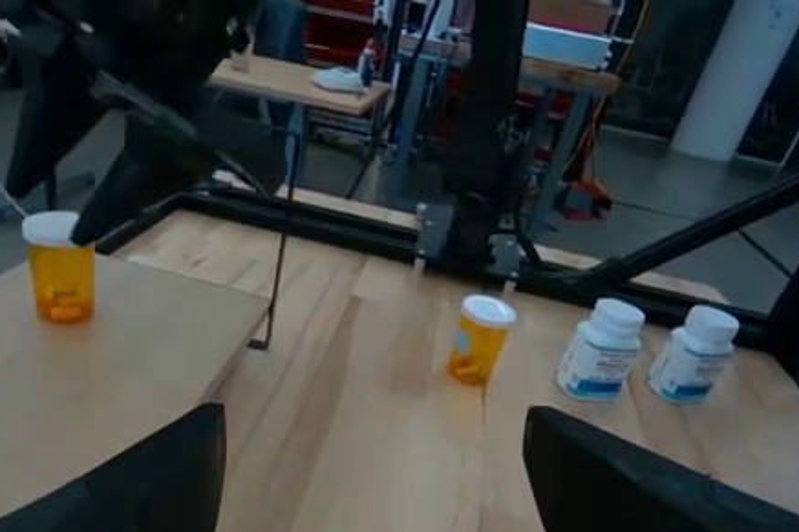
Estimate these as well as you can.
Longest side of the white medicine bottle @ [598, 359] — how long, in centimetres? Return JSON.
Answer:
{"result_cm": 9.1}
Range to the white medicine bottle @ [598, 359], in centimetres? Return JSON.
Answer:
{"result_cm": 50.0}
